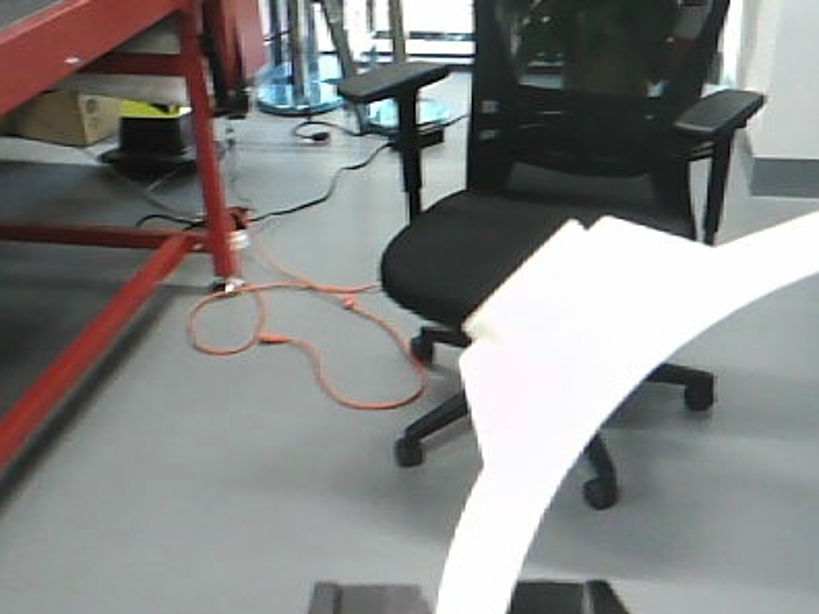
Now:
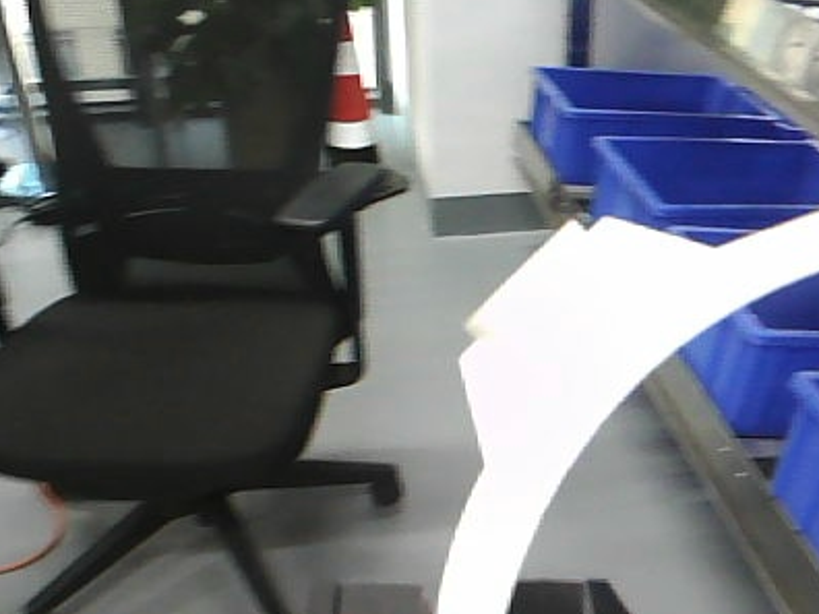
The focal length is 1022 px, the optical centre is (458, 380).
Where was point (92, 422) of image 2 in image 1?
[465, 283]
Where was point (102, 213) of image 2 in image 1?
[502, 123]
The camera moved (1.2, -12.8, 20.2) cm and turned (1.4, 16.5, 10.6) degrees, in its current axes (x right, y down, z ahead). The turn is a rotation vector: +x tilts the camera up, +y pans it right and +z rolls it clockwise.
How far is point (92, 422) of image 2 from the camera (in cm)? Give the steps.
In image 1: (465, 283)
Lens distortion: small
Without the rotation = (465, 283) rotated by (-1.4, -16.5, -10.6) degrees = (148, 333)
Disparity in y = 333 - 422 = -89 px
Pixels from centre = 333 - 380 = -47 px
Depth = (focal length · move down - pixels from centre · move ahead) / disparity = (1022 · (-12.8) - (-47) · 20.2) / (-89) = (-13081.6 - (-949.4)) / (-89) = -12132.2 / (-89) = 136.3 cm
